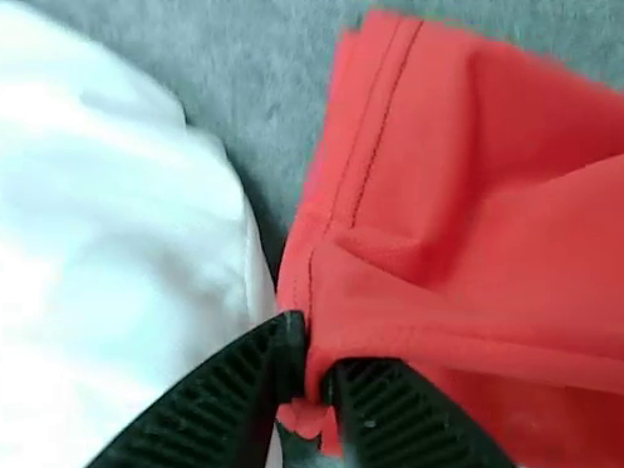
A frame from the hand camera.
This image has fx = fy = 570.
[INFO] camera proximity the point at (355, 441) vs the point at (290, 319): point at (355, 441)
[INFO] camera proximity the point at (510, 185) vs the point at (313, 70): point at (510, 185)
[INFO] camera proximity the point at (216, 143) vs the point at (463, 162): point at (463, 162)
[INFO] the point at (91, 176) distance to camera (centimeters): 21.3
